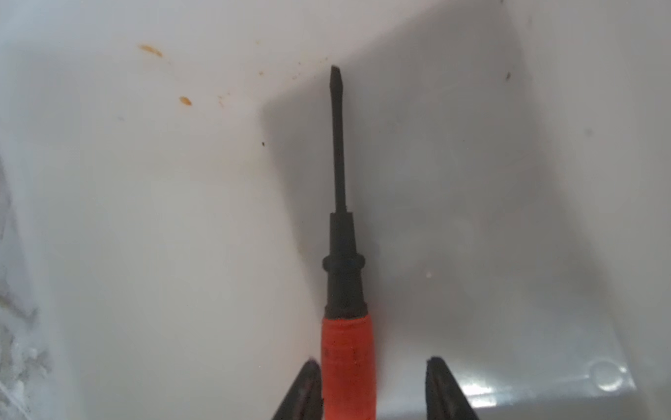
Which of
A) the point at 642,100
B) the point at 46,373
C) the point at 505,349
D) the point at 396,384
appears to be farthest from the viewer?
the point at 46,373

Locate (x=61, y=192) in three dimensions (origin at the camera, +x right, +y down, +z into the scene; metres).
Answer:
(-0.060, -0.004, 0.081)

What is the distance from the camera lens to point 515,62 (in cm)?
9.4

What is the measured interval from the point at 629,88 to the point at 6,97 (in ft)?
0.50

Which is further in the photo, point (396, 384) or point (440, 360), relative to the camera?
point (396, 384)

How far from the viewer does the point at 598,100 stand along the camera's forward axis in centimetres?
8.5

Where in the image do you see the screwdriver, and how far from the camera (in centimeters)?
(347, 373), 10.5 centimeters

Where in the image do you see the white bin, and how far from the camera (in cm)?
(621, 137), 8.4 cm

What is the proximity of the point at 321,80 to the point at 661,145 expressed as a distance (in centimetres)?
10.9

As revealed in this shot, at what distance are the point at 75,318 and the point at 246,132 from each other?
7.8 cm

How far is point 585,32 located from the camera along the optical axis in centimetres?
8.5

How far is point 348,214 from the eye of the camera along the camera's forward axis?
0.12 metres

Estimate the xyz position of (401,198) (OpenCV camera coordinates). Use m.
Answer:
(0.024, -0.004, 0.117)

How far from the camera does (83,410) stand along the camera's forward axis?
7.6 centimetres

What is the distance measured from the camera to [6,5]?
0.07m

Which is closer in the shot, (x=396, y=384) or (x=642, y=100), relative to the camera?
(x=642, y=100)

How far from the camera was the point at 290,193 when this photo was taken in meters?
0.14

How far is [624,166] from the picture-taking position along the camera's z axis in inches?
3.31

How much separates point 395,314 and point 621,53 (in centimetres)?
10.4
